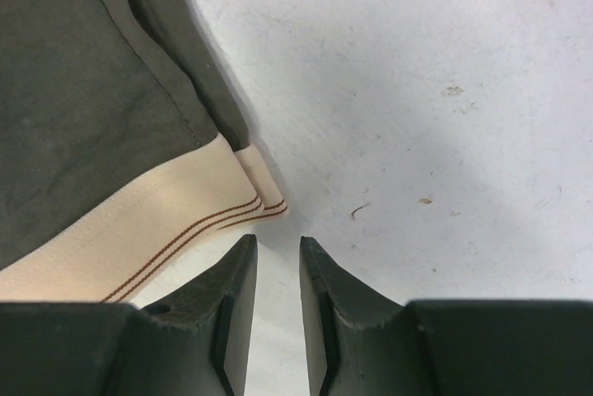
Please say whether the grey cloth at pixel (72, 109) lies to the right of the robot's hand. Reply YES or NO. NO
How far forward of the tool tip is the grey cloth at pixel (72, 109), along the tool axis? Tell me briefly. The grey cloth at pixel (72, 109) is 0.016 m ahead.
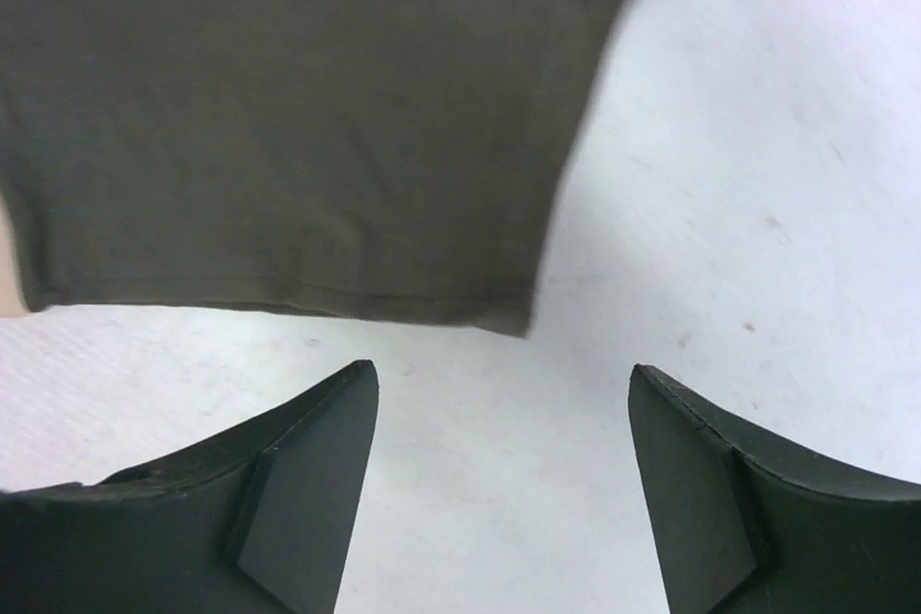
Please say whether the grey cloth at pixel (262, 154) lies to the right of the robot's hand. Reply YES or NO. NO
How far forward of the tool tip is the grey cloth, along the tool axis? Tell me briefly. The grey cloth is 0.075 m ahead.
